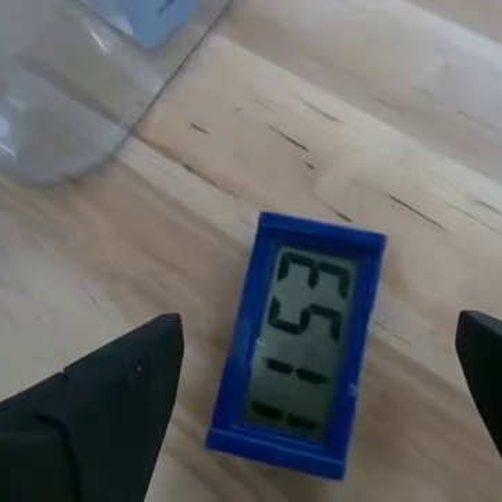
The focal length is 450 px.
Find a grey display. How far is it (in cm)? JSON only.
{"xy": [299, 335], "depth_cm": 11.7}
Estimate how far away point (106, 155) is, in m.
0.15
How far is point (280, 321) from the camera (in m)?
0.12
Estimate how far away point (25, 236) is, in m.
0.14
